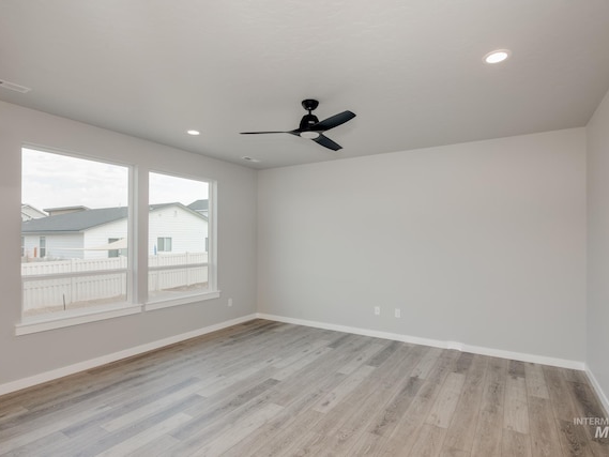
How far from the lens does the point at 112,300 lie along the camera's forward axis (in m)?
4.15

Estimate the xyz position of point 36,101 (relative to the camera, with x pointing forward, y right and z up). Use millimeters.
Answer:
(3151, -2467, 1177)

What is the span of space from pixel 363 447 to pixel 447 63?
9.16 ft

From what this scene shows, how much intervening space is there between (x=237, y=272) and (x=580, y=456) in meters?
4.69

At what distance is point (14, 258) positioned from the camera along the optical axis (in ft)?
10.7

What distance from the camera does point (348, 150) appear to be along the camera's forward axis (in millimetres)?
4755

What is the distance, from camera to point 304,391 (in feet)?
10.6

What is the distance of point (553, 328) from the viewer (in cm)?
382

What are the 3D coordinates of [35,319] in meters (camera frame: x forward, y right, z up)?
(3.43, -2.70, -0.91)

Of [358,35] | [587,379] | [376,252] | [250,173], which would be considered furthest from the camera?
[250,173]

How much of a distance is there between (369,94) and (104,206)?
3.31 metres

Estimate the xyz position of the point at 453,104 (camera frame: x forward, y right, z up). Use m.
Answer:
(3.12, 1.39, 1.16)

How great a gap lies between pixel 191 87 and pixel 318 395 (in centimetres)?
296

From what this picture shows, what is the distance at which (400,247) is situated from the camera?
15.7 feet

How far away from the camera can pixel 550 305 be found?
12.6ft

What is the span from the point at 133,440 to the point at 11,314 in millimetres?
1858

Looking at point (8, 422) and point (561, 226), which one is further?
point (561, 226)

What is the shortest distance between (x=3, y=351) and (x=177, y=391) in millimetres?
1623

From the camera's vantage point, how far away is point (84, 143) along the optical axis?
12.4ft

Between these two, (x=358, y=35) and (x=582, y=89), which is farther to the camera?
(x=582, y=89)

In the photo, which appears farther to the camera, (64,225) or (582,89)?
(64,225)

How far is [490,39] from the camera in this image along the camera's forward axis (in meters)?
2.09

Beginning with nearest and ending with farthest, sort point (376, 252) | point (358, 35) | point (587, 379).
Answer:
point (358, 35)
point (587, 379)
point (376, 252)
